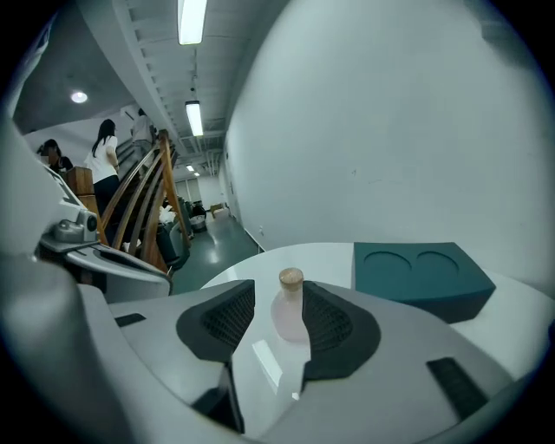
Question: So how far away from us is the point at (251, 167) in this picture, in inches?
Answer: 58.3 inches

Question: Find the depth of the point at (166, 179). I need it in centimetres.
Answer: 187.4 centimetres

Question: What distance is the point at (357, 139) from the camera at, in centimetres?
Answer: 36.3 centimetres

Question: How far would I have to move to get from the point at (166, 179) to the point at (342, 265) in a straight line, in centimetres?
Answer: 277.2 centimetres

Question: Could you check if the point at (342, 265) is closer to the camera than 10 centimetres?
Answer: no

